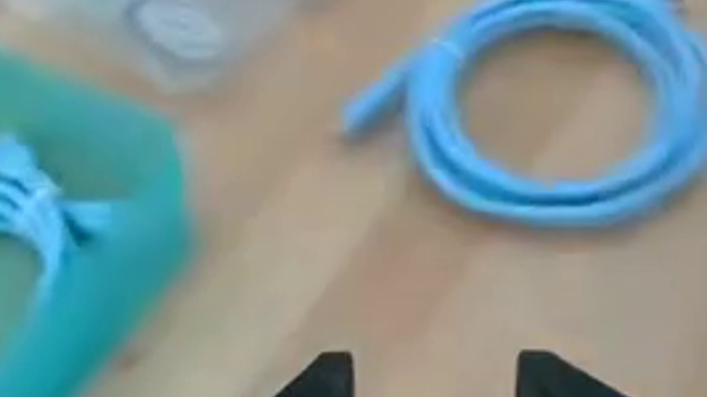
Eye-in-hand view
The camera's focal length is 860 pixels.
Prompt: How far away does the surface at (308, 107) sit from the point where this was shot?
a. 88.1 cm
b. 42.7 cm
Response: b. 42.7 cm

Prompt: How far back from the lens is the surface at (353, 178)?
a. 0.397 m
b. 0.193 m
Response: a. 0.397 m

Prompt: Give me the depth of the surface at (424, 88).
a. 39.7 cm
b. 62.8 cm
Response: a. 39.7 cm

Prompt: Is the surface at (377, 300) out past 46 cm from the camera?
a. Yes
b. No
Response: b. No

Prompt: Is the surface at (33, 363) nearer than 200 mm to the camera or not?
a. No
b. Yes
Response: a. No

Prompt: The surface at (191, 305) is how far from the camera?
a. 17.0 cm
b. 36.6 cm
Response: b. 36.6 cm

